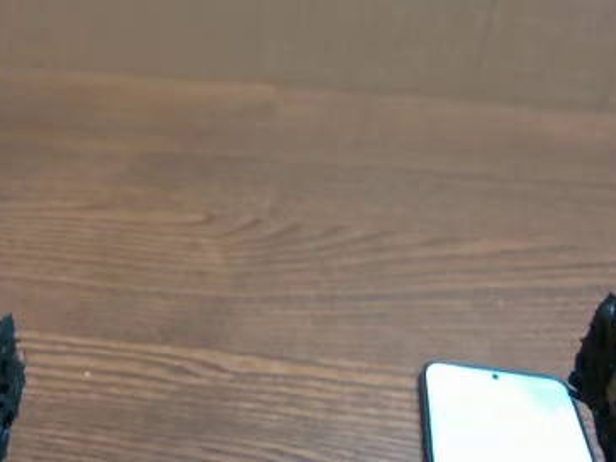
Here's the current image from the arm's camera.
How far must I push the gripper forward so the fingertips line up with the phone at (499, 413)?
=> 0.118m
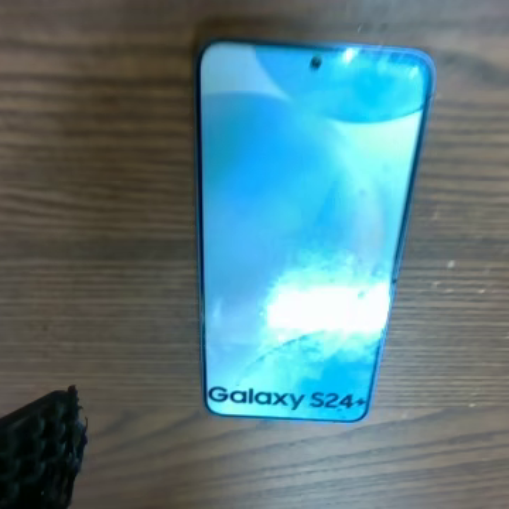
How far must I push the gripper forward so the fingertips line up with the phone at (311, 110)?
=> 0.082m
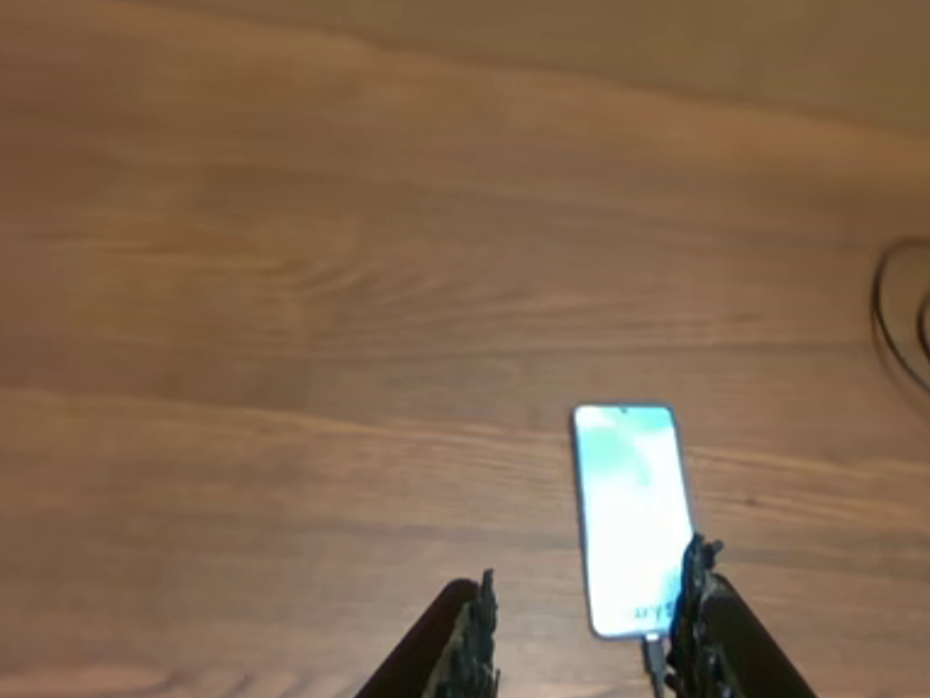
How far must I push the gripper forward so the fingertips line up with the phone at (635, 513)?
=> 0.356m
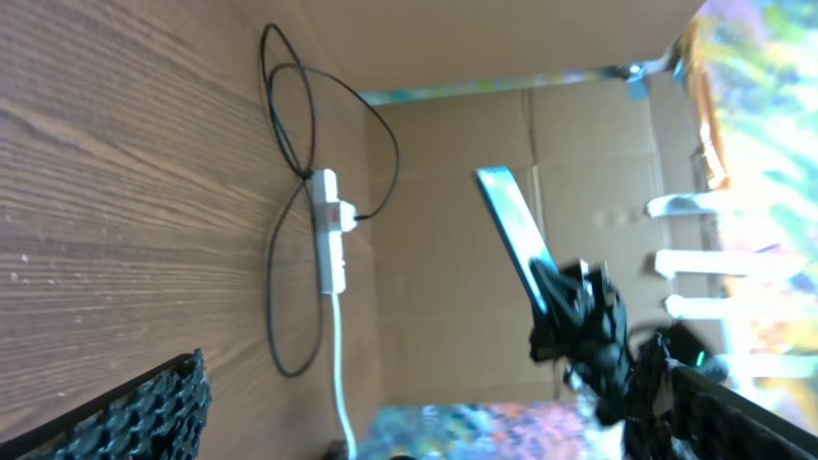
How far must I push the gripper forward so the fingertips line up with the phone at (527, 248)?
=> 0.310m
